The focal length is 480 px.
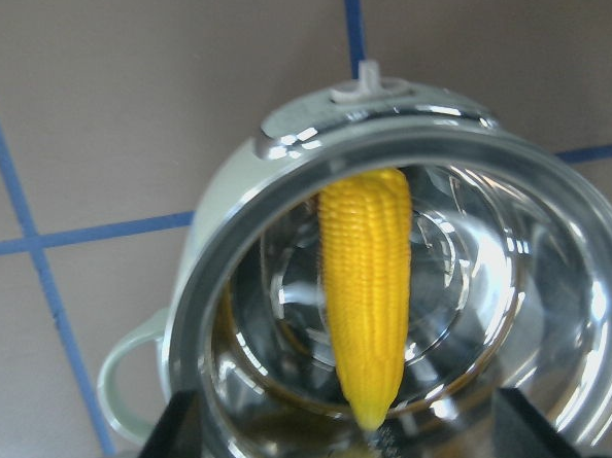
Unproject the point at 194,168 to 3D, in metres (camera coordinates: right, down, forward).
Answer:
(-0.076, -0.041, 0.323)

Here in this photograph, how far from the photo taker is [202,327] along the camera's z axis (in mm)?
217

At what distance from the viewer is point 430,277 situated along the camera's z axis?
327 millimetres

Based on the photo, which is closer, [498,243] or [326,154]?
[326,154]

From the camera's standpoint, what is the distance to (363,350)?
0.275 metres

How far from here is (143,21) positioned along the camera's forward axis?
0.290m

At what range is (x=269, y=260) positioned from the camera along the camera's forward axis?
29.2cm

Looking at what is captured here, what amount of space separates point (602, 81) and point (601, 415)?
0.220 metres

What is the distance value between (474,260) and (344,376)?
0.111m

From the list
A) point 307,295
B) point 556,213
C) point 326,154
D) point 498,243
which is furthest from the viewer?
point 307,295

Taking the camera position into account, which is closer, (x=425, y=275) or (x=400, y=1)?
(x=400, y=1)

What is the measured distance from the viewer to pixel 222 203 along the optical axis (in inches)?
7.98

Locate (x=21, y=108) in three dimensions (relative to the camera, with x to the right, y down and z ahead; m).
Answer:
(-0.181, -0.077, 0.301)

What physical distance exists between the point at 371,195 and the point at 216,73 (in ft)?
0.456

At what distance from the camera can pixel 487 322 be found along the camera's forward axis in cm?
31.0

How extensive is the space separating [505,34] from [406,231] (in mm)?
162

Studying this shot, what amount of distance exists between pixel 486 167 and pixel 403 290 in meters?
0.087

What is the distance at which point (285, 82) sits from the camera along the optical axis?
30.9 cm

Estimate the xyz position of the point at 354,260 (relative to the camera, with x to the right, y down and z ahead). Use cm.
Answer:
(2.6, 1.7, 25.6)

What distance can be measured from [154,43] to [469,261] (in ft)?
0.797

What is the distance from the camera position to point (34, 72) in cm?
29.5

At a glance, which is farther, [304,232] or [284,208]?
[304,232]

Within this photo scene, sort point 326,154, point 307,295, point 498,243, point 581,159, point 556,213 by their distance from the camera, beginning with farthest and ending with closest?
1. point 581,159
2. point 307,295
3. point 498,243
4. point 556,213
5. point 326,154
